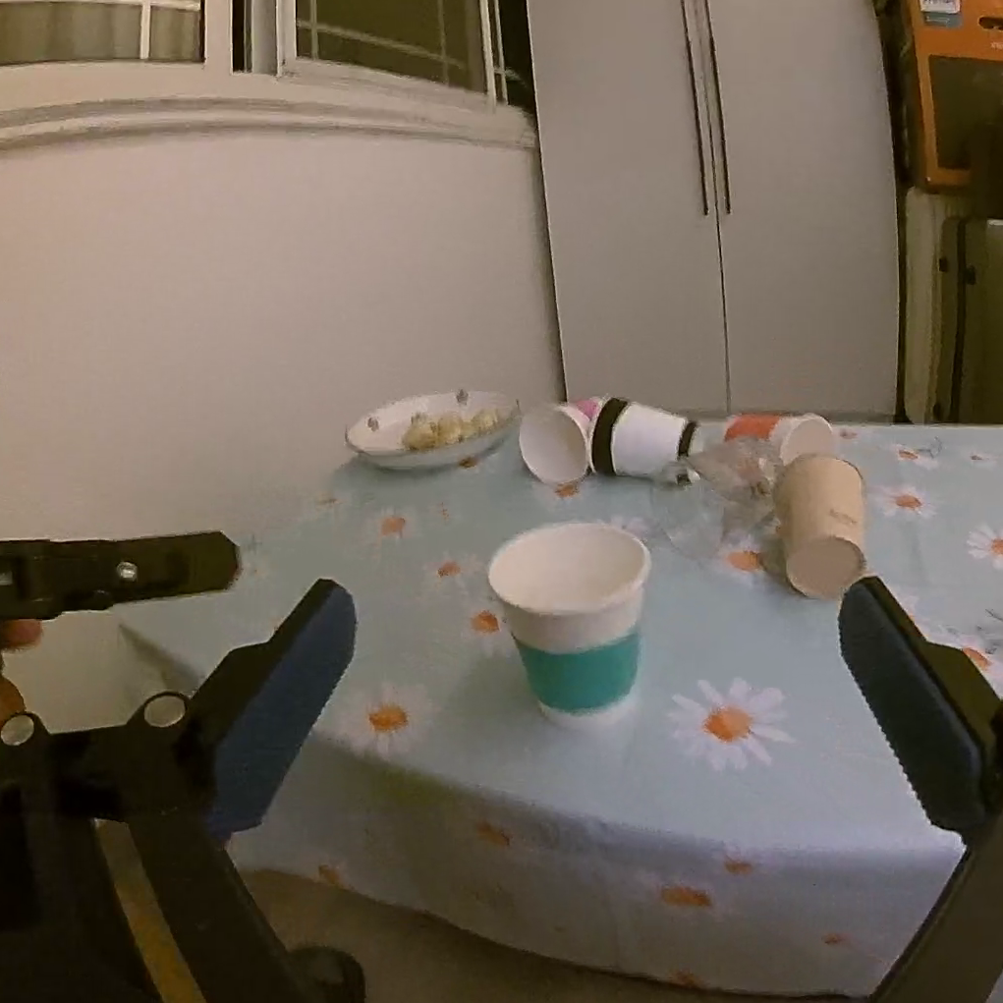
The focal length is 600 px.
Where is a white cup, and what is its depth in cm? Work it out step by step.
Pixel: (553, 435)
Edges: (555, 404), (555, 484)
Size in pixels = 484 − 404 = 80 px
True size ≈ 7.7 cm
Distance = focal length × true size / size in pixels = 600 × 7.7 / 80 = 57.8 cm
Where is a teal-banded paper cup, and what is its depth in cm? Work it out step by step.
Pixel: (570, 582)
Edges: (504, 614), (638, 630)
Size in pixels = √((638 − 504)² + (630 − 614)²) = 135 px
True size ≈ 6.1 cm
Distance = focal length × true size / size in pixels = 600 × 6.1 / 135 = 27.1 cm
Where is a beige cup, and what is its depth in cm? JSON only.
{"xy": [821, 488], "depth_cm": 37.8}
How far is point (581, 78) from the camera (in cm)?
154.6
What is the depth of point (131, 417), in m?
0.61
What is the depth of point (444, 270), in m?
1.31
